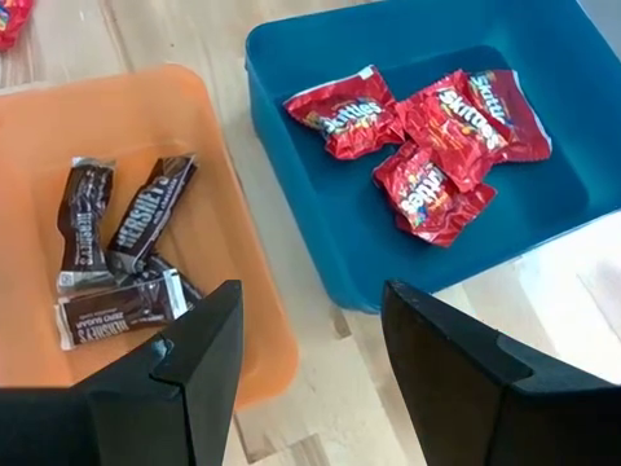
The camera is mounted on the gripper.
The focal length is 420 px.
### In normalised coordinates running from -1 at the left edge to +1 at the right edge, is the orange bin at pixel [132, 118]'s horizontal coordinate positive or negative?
negative

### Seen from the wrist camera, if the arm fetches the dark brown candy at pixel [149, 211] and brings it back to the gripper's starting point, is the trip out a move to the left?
yes

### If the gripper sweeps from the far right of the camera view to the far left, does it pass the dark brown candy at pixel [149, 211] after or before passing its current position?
after

